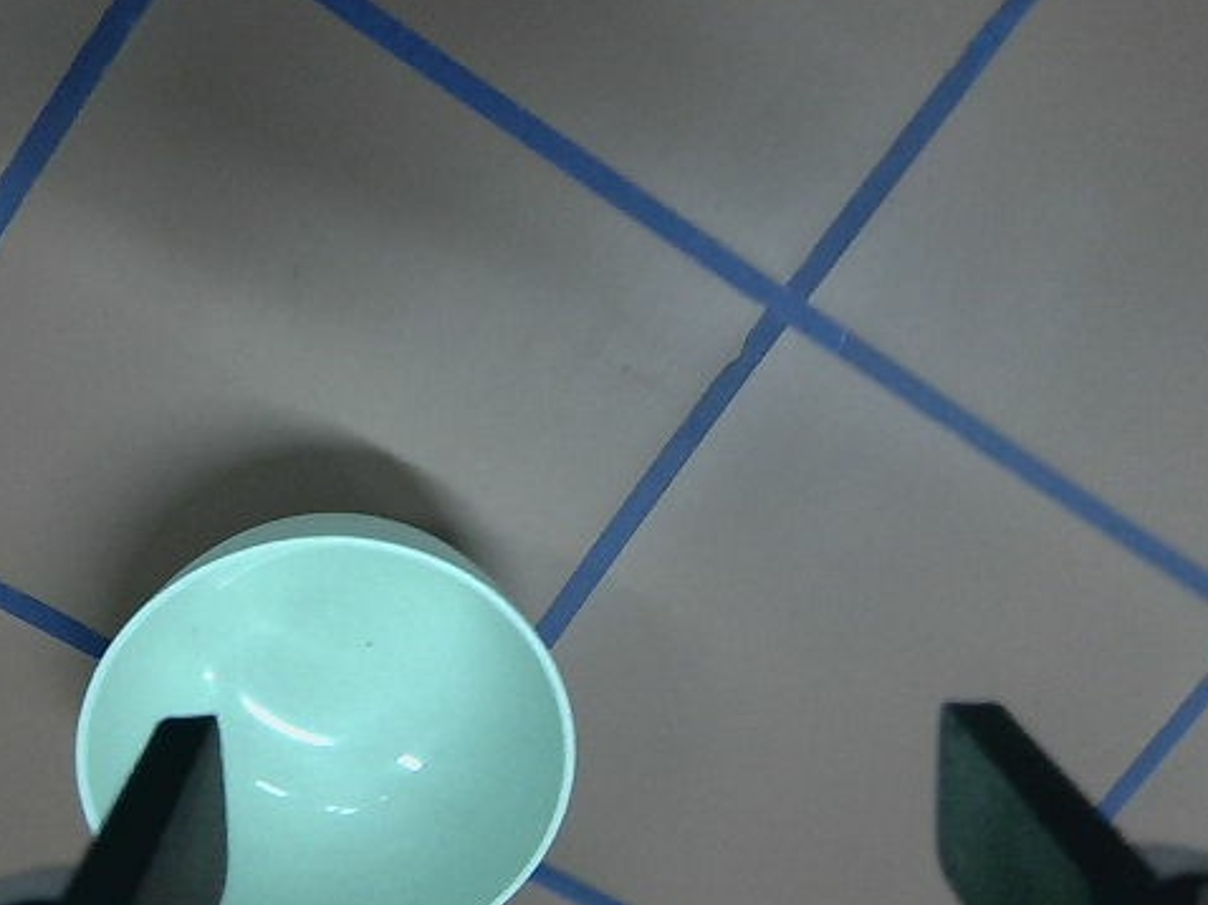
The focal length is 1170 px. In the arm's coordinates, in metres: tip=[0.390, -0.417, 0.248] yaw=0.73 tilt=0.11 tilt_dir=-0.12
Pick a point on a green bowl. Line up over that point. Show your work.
Green bowl: pixel (387, 701)
Going straight down, the gripper lands at: (470, 344)
Offset right in the image ≈ -0.032 m
Offset up in the image ≈ -0.126 m
Image right, in the arm's axes = (cos(yaw), sin(yaw)) = (cos(0.73), sin(0.73)) = (0.745, 0.667)
Image up, in the arm's axes = (-sin(yaw), cos(yaw)) = (-0.667, 0.745)
Move = offset right * image right + offset up * image up = -0.032 * (0.745, 0.667) + (-0.126) * (-0.667, 0.745) = (0.060, -0.115) m
Goal = tip + move = (0.390, -0.417) + (0.060, -0.115) = (0.450, -0.532) m
Length of the move = sqrt(0.060^2 + (-0.115)^2) = 0.130 m
Lined up to begin with (within 0.02 m)? 0.130 >= 0.02, so no
